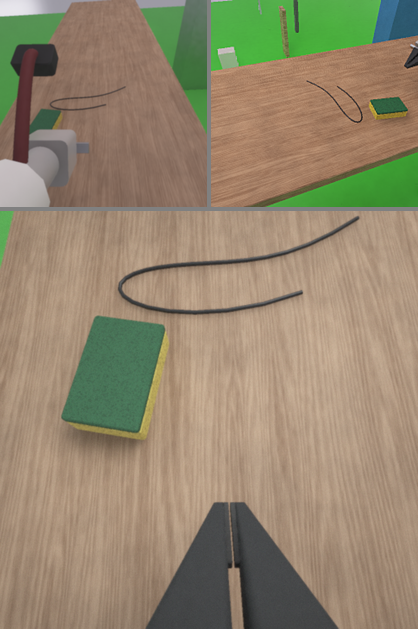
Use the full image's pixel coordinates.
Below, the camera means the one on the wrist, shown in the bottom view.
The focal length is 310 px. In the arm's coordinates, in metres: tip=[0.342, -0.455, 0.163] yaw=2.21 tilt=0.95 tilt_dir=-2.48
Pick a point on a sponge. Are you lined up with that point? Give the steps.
Sponge: at (117, 377)
Going straight down, the gripper lands at: (225, 509)
Offset right in the picture ≈ -0.076 m
Offset up in the picture ≈ 0.092 m
Picture right, in the arm's axes = (cos(yaw), sin(yaw)) = (cos(2.21), sin(2.21)) = (-0.597, 0.803)
Picture up, in the arm's axes = (-sin(yaw), cos(yaw)) = (-0.803, -0.597)
Move = offset right * picture right + offset up * picture up = -0.076 * (-0.597, 0.803) + 0.092 * (-0.803, -0.597) = (-0.029, -0.116) m
New position = tip + move = (0.342, -0.455) + (-0.029, -0.116) = (0.313, -0.571) m
Distance to move = sqrt((-0.029)^2 + (-0.116)^2) = 0.120 m
Lined up (within 0.02 m)? 0.120 >= 0.02, so no
